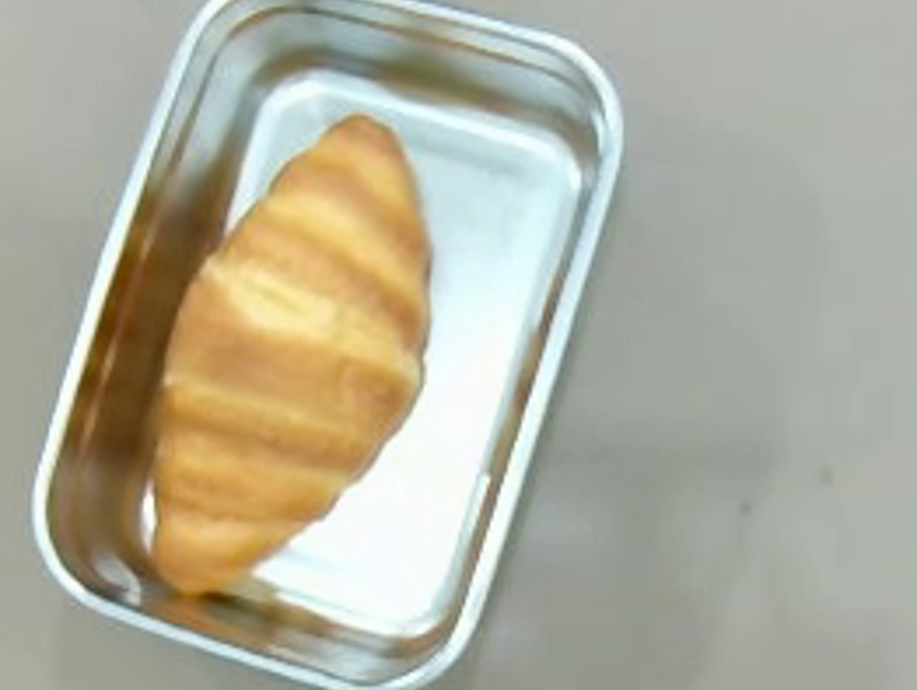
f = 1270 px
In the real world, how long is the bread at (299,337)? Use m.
It measures roughly 0.118 m.
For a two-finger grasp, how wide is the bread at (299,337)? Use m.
0.070 m wide.
